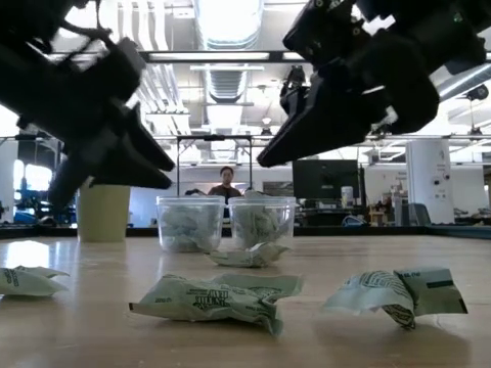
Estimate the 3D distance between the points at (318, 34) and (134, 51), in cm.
15.4
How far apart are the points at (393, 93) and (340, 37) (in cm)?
8.4
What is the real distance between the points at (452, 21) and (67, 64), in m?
0.33
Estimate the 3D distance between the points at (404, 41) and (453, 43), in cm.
11.8
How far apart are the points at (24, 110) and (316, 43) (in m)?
0.25
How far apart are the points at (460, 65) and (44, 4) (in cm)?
36.1
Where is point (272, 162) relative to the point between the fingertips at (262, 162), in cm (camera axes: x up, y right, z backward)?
-0.1, 0.7, 1.1
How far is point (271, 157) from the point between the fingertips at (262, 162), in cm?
1.4
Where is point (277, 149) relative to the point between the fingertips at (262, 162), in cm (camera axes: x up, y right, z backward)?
0.9, 1.1, 1.4
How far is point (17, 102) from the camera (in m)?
0.28
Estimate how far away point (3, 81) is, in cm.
26.7
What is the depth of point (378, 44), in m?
0.20
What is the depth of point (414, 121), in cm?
20.3
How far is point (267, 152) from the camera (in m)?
0.28
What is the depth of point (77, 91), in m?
0.28
